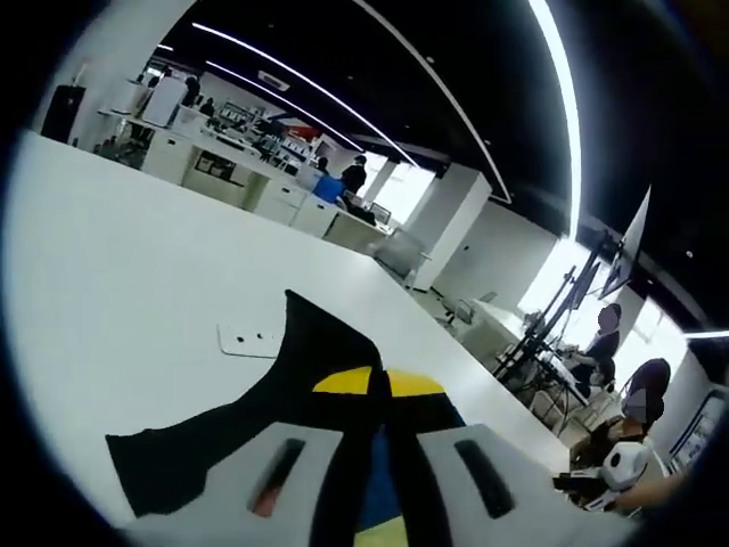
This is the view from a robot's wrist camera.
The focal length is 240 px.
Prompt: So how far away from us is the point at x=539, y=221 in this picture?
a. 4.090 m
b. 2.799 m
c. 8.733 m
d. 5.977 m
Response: a

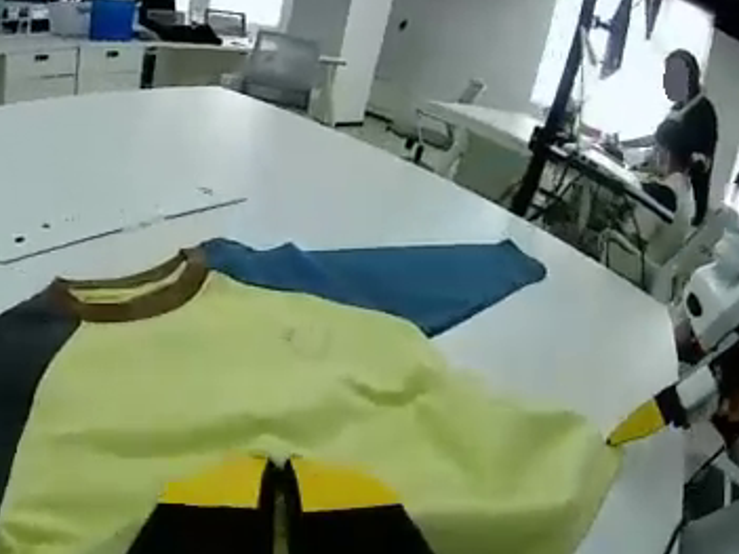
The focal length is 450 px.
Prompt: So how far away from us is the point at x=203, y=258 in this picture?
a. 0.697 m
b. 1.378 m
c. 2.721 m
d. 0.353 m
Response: d

